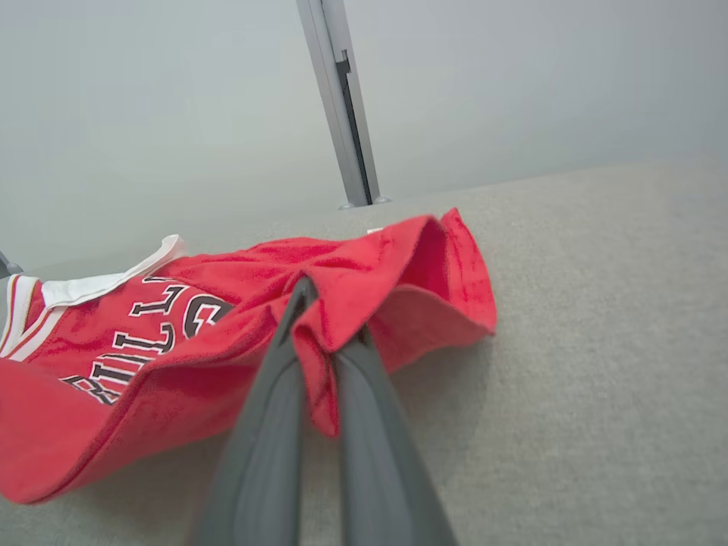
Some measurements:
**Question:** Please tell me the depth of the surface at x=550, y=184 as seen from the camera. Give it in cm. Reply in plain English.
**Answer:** Looks like 36.8 cm.

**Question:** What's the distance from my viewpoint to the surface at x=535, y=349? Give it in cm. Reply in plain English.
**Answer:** Looks like 20.9 cm.

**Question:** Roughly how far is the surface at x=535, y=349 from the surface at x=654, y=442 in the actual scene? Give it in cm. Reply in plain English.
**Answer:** Somewhere around 6.2 cm.

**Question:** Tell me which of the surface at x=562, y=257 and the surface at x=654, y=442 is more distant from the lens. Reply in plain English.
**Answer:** The surface at x=562, y=257 is more distant.

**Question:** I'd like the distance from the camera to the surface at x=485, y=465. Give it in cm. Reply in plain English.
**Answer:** Roughly 16.6 cm from the viewpoint.

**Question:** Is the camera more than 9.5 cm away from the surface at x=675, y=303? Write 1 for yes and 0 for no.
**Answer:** 1

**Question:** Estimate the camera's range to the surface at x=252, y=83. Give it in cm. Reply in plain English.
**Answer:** 60.9 cm from the camera.

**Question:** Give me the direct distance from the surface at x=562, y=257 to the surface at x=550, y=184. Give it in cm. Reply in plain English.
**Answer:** Roughly 13.0 cm in a straight line.

